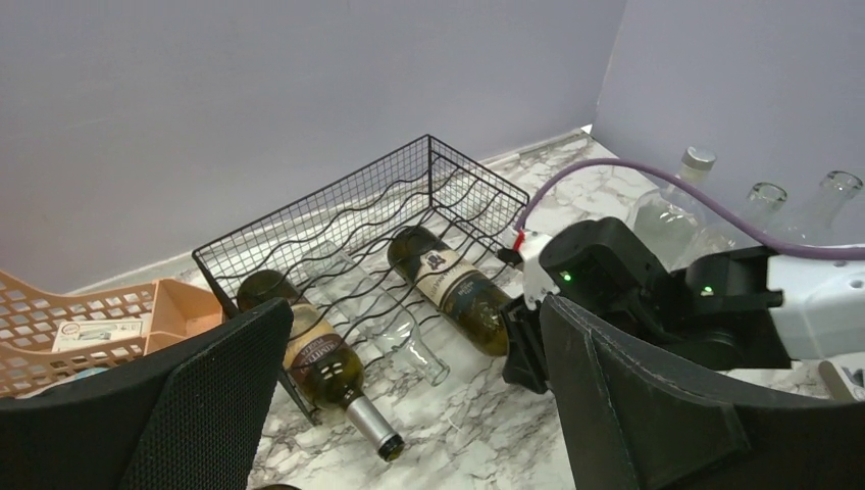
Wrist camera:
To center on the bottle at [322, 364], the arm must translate left.
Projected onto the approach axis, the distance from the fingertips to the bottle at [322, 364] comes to 13 centimetres.
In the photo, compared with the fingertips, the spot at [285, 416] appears lower.
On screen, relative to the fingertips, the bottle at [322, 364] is lower.
